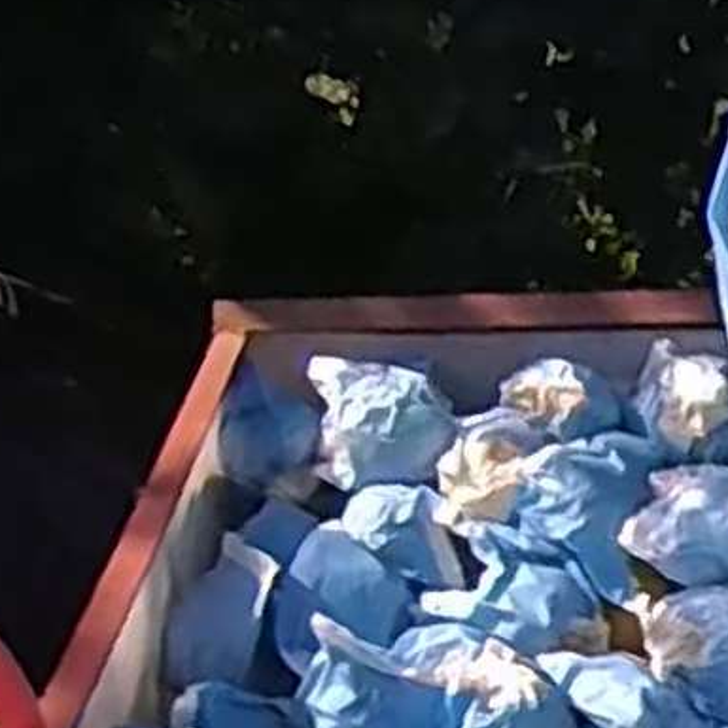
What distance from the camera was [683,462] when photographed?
3.664ft

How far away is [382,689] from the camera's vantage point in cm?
97.3

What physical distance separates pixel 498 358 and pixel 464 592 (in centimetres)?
33.5

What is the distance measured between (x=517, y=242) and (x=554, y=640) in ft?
3.361

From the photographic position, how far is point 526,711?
952 millimetres

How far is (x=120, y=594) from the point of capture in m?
1.015

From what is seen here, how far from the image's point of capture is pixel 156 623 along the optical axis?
1130 millimetres

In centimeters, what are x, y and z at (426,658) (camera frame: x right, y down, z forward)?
(4.5, 21.7, 103.0)

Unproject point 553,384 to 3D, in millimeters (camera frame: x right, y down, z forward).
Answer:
(163, 18, 1217)

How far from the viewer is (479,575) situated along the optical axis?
108.8 centimetres

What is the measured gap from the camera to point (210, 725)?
0.947 m

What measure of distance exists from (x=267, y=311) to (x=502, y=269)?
0.650m

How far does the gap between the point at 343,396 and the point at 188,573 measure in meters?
0.201

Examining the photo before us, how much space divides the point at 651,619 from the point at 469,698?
0.490 feet

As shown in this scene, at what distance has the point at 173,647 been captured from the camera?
1.120 meters

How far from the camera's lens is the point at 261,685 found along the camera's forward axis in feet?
3.583

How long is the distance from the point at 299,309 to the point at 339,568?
1.196 feet

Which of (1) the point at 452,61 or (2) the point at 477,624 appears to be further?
(1) the point at 452,61

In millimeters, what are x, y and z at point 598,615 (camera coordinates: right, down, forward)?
(176, 189, 1045)
